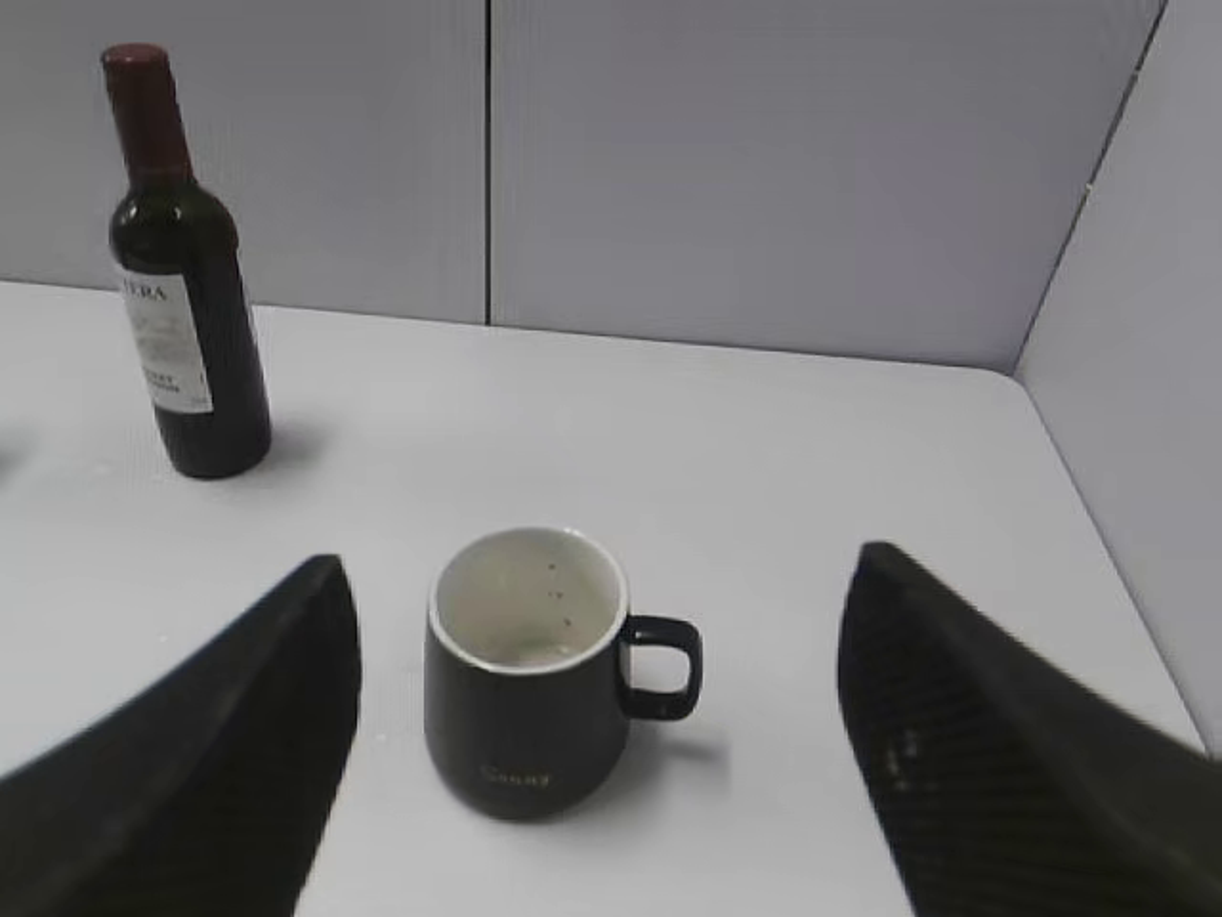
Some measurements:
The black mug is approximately ten centimetres in width.
